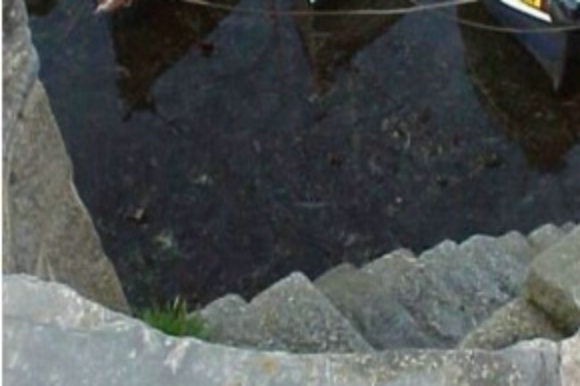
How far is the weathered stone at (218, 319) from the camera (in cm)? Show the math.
Opposite edges: (195, 314), (246, 314)
Actual span ≈ 23.4 cm
Apparent span = 246 − 195 = 51 px
Focal length ≈ 1030 px
Depth = focal length × actual span / apparent span = 1030 × 23.4 / 51 = 472.6 cm
